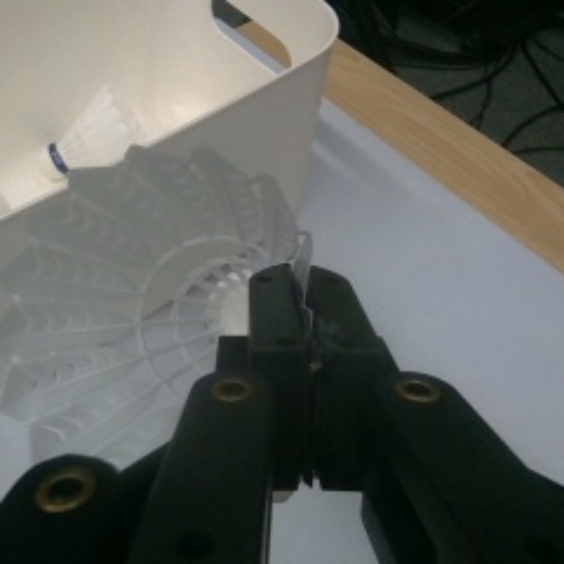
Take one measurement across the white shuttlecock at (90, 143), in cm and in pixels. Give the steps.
Actual size ≈ 8.0 cm
Edge pixels: (54, 180), (125, 109)
Size in pixels = √((125 - 54)² + (180 - 109)²) = 100 px
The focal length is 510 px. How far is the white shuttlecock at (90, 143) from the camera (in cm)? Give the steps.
Depth = focal length × actual size / size in pixels = 510 × 8.0 / 100 = 40.8 cm
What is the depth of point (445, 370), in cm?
31.5
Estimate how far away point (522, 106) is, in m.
1.397
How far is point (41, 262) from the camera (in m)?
0.158
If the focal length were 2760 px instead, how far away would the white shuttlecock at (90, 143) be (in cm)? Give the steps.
Depth = focal length × actual size / size in pixels = 2760 × 8.0 / 100 = 220.8 cm
